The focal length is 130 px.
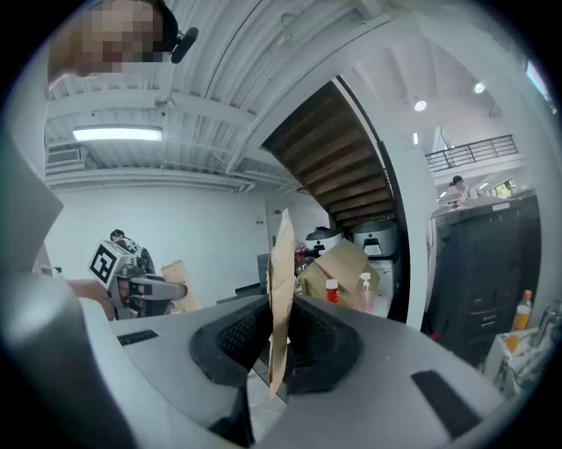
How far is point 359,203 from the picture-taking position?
2258 mm

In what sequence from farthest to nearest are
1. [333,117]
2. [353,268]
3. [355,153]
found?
[355,153], [333,117], [353,268]

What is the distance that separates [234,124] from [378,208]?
279.0cm

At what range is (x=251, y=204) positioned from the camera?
3111 mm

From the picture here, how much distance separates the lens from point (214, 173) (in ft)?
8.482

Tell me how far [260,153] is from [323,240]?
1658 mm

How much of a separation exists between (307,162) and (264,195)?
5.474ft

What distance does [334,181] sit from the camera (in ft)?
6.940

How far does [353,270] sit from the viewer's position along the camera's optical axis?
74.3 centimetres

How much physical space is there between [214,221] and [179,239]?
0.773 metres

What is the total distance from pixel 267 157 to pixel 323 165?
934 millimetres

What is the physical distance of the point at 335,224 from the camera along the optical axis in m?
2.898

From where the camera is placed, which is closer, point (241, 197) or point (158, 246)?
point (158, 246)

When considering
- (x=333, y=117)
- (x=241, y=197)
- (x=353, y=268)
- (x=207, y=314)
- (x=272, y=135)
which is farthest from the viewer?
(x=241, y=197)

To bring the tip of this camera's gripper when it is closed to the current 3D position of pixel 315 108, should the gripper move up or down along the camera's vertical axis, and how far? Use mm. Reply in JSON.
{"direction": "up", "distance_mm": 1438}

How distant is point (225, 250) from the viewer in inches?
102.31

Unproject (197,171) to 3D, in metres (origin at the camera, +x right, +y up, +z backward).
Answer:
(-1.765, 1.162, -2.382)

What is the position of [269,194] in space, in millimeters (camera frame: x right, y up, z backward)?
(-331, 868, -3452)

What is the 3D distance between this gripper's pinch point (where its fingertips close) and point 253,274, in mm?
3044

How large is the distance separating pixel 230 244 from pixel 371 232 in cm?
251.1

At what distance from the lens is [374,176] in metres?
1.759

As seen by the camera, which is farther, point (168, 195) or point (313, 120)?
point (168, 195)

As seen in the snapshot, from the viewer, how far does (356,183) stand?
6.614ft

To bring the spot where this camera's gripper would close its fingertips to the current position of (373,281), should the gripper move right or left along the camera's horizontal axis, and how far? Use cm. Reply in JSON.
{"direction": "right", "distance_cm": 69.7}

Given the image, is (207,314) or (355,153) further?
(355,153)

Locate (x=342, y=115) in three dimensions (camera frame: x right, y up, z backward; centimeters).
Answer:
(71.5, 132.5, -121.6)

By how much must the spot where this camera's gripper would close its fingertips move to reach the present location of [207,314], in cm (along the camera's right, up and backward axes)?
(-3.7, 0.1, 4.2)
